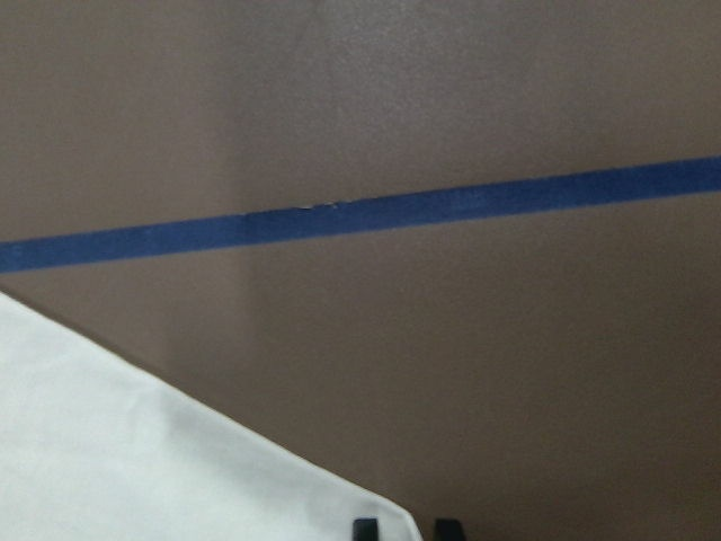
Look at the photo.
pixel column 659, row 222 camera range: 15.3 centimeters
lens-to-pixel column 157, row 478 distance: 16.2 centimeters
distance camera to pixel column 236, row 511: 15.9 centimeters
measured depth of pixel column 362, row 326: 16.0 centimeters
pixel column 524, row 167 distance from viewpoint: 15.6 centimeters
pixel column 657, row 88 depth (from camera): 15.3 centimeters
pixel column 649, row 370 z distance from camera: 15.2 centimeters
